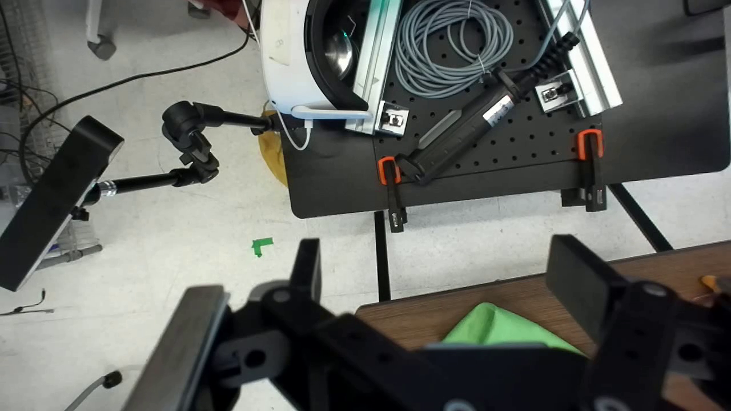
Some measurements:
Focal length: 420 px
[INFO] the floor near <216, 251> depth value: 1.464 m
